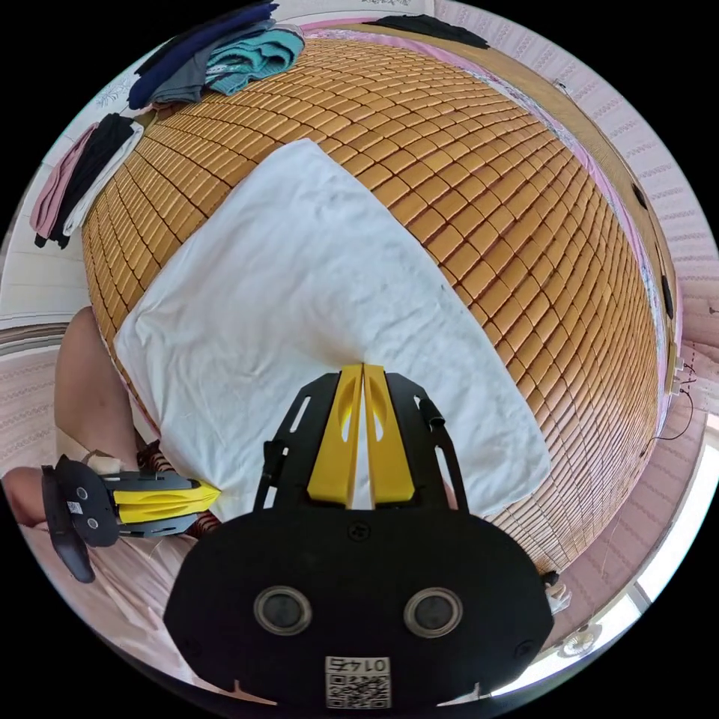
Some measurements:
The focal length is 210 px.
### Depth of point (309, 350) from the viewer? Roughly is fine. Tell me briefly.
163 mm from the camera.

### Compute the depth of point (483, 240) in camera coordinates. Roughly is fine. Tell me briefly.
159 mm from the camera.

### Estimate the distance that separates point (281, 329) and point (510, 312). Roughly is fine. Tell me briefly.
The distance is about 208 mm.

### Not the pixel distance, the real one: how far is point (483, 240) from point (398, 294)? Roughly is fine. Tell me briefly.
My estimate is 106 mm.

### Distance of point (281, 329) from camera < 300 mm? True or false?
true

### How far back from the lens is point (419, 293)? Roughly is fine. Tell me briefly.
Point (419, 293) sits about 161 mm away.

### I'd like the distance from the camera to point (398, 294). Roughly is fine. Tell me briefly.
It's 161 mm away.

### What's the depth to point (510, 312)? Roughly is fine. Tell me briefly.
It's roughly 167 mm from the lens.

